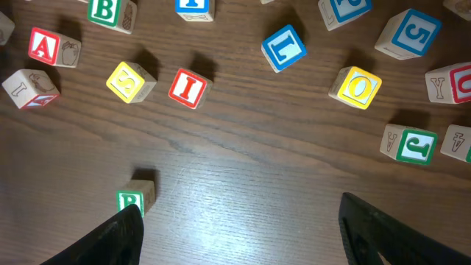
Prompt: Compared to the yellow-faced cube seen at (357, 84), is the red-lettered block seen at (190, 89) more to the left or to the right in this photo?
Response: Left

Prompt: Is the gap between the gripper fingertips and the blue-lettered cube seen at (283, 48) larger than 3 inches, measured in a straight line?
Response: Yes

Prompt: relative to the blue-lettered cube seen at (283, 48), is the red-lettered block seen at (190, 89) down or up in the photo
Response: Down

